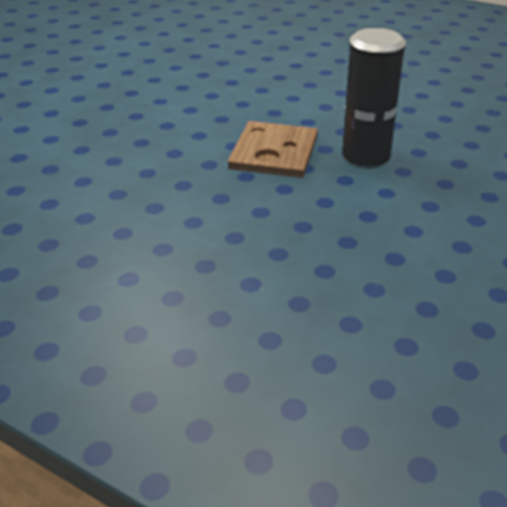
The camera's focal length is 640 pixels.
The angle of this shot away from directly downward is 50°.
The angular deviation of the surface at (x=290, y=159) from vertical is 90°.
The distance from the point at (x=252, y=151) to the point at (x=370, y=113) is 132 millimetres.
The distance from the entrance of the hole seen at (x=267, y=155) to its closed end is 8 millimetres.
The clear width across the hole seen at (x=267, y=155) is 28 millimetres.
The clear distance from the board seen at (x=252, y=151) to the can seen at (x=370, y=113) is 32 millimetres.
